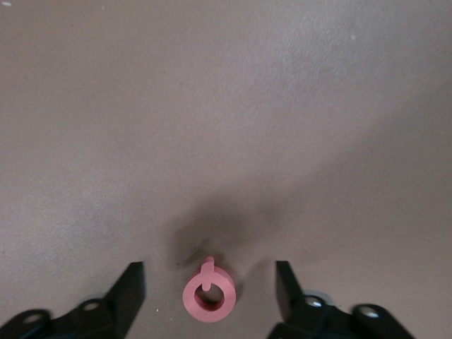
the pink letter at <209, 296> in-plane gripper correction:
0.0 inches to the left; 0.9 inches down
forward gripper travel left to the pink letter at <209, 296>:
0.4 inches
